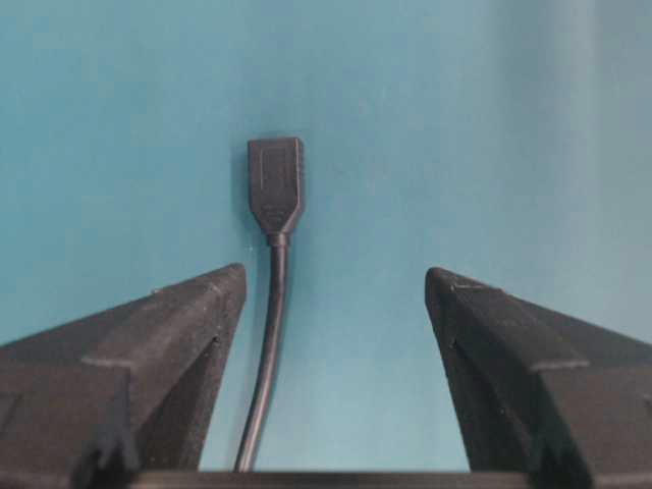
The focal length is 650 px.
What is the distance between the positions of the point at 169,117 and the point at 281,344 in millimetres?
87

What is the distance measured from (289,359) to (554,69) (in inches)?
5.25

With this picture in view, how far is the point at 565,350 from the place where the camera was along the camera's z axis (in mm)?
89

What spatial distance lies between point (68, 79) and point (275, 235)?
91 mm

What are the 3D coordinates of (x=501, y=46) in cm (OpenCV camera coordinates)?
(6.4, -6.6, 22.0)

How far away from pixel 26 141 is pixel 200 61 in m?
0.07

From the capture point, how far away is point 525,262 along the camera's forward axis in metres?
0.22

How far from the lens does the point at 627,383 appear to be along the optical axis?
0.262 feet

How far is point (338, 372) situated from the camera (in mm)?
221

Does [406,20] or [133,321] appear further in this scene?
[406,20]

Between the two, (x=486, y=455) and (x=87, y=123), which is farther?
(x=87, y=123)

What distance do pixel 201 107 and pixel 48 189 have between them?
61 mm

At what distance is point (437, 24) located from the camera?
0.724 feet

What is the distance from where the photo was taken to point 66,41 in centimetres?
22.5

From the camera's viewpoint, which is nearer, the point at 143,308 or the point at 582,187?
the point at 143,308

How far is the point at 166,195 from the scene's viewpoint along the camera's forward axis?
0.22 metres

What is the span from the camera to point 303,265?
222 mm

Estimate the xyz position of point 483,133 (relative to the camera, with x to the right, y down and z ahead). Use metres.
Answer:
(0.057, -0.036, 0.220)

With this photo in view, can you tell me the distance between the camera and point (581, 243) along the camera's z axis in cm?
21.8

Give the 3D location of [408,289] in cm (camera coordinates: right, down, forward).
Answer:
(3.2, 1.7, 22.1)
